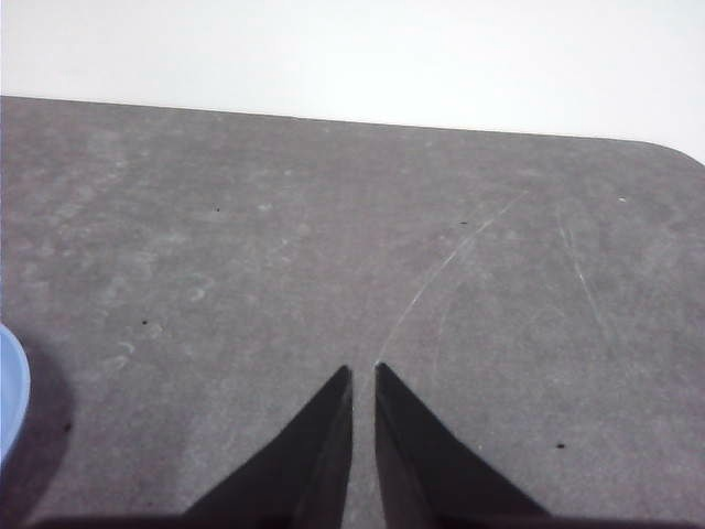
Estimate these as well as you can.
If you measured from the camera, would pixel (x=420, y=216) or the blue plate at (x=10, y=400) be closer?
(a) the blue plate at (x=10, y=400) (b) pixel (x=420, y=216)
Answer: (a)
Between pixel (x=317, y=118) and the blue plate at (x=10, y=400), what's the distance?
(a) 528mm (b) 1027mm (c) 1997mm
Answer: (a)
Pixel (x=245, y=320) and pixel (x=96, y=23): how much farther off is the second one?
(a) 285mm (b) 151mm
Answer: (a)
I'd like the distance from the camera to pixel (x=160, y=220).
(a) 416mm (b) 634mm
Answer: (a)
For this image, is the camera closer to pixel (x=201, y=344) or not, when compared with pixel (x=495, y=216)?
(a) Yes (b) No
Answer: (a)
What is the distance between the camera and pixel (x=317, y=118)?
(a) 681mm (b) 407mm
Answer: (a)
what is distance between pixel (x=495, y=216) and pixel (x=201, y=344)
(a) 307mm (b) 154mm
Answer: (a)
